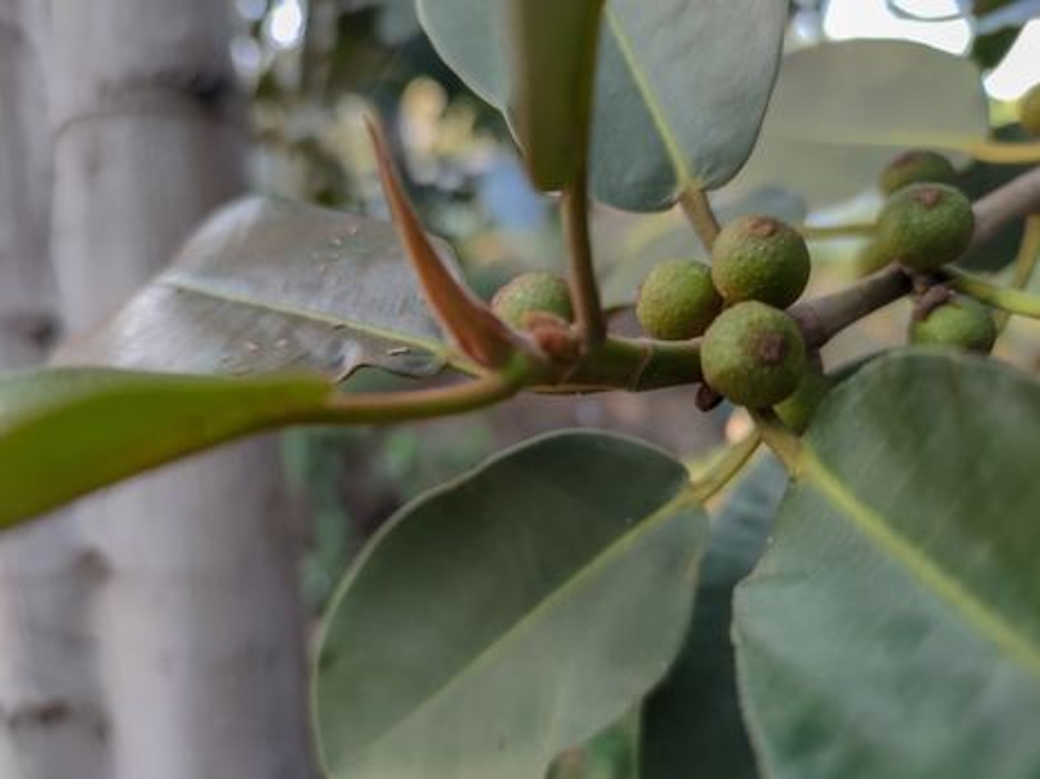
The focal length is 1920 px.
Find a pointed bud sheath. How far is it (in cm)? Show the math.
Position in the image: (439, 277)
Edges: (366, 121), (497, 366)
Apparent size = √((497 − 366)² + (366 − 121)²) = 278 px
Physical size ≈ 2.5 cm
Depth = focal length × physical size ÷ apparent size = 1920 × 2.5 ÷ 278 = 17.3 cm
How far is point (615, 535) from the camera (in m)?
0.212
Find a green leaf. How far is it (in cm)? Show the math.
Position in the image: (277, 299)
Edges: (59, 357), (415, 290)
Apparent size = √((415 − 59)² + (357 − 290)²) = 362 px
Physical size ≈ 4.2 cm
Depth = focal length × physical size ÷ apparent size = 1920 × 4.2 ÷ 362 = 22.3 cm
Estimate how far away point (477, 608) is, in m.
0.209
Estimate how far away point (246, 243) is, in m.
0.238
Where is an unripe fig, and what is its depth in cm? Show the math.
Position in the image: (753, 355)
Edges: (711, 323), (796, 386)
Apparent size = √((796 − 711)² + (386 − 323)²) = 106 px
Physical size ≈ 1.0 cm
Depth = focal length × physical size ÷ apparent size = 1920 × 1.0 ÷ 106 = 18.1 cm
